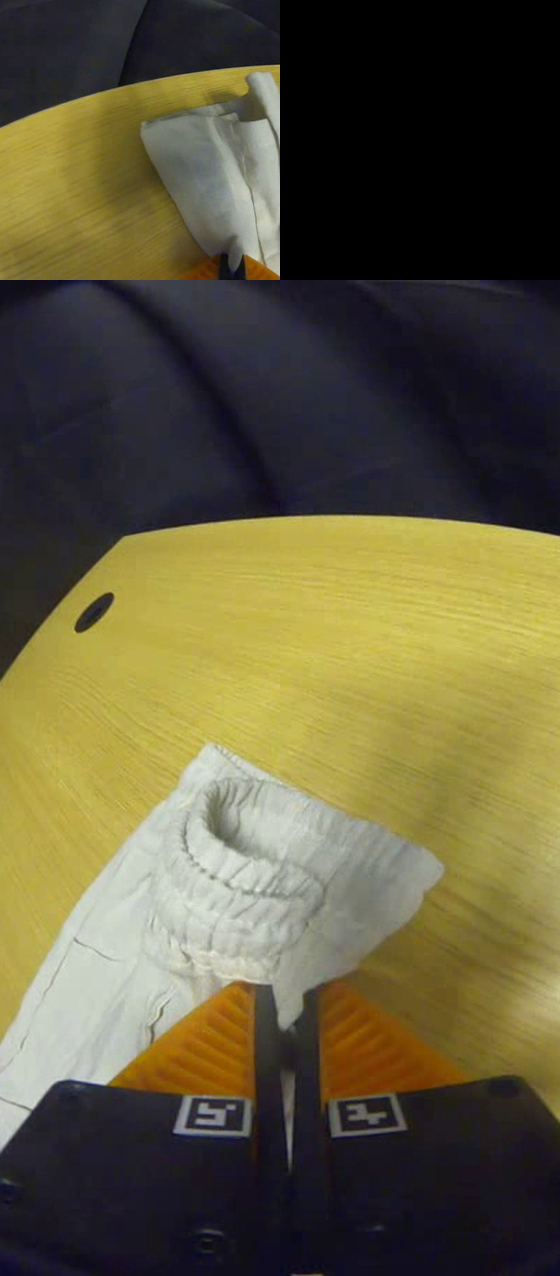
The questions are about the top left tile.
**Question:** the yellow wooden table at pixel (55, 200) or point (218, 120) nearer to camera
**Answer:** That would be the yellow wooden table at pixel (55, 200).

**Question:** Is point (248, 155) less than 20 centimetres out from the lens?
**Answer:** Yes.

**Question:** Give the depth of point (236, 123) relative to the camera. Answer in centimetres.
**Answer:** It's 15.4 centimetres away.

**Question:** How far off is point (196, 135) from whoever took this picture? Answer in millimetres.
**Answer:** It's 146 millimetres away.

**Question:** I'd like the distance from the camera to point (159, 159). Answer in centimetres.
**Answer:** 14.2 centimetres or so.

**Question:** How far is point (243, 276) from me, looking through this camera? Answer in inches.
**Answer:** 3.4 inches, roughly.

